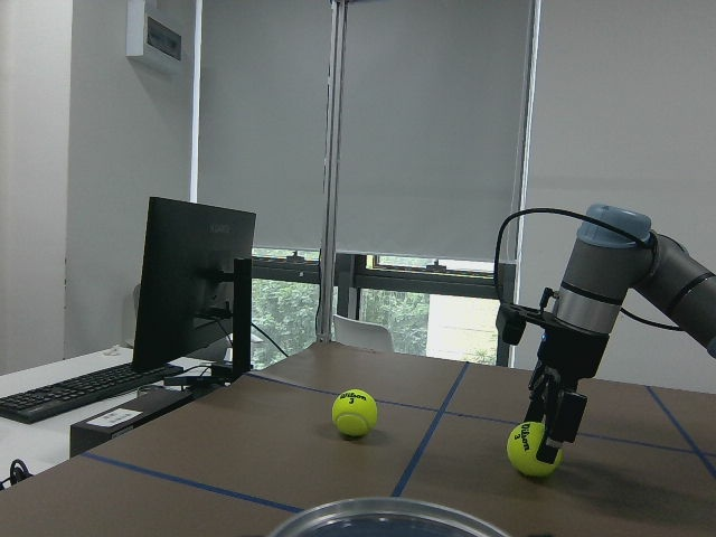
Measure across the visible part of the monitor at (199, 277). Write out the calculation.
Physical size ≈ 31.1 cm
Edges: (192, 351), (206, 205)
Size in the image = √((206 - 192)² + (351 - 205)²) = 147 px
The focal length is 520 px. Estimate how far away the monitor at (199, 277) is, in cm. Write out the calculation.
Depth = focal length · physical size / size in the image = 520 · 31.1 / 147 = 110.0 cm
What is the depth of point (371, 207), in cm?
260.2
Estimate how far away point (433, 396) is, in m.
0.993
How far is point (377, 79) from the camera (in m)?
2.542
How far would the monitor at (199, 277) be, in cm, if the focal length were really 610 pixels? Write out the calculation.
Depth = focal length · physical size / size in the image = 610 · 31.1 / 147 = 129.1 cm
